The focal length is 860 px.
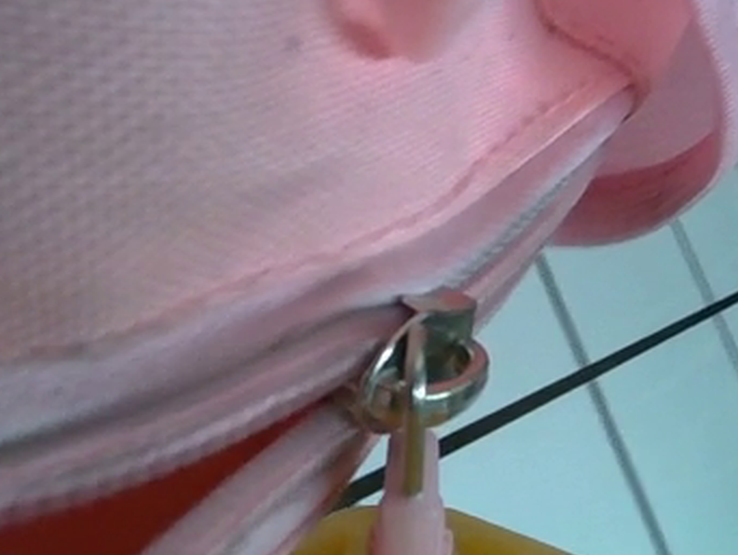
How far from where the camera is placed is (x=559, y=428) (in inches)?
8.73

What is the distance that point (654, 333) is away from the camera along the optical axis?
27.6 centimetres

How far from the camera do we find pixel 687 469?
0.259 m

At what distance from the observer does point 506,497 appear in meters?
0.198

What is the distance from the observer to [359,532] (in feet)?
0.277

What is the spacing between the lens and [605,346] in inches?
9.92
